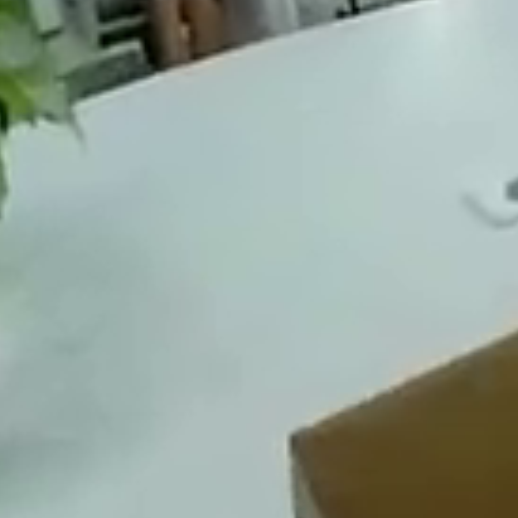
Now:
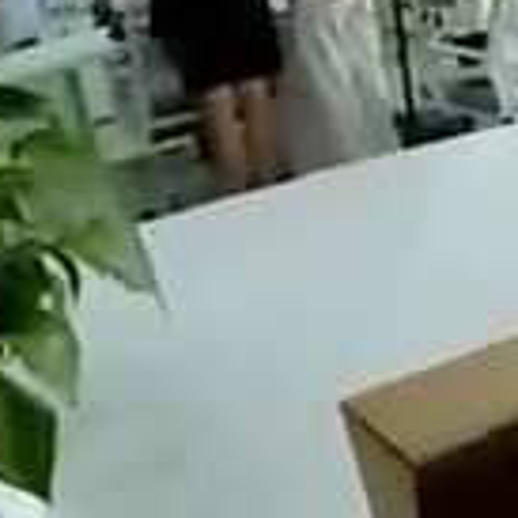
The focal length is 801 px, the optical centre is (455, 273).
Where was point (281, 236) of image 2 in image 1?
[205, 101]
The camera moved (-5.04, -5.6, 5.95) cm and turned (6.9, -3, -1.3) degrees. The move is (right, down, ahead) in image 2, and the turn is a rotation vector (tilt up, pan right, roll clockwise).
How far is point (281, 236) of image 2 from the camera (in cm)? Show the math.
Match in image 1: (205, 101)
Lens distortion: too large to triangulate
Depth: about 83.5 cm
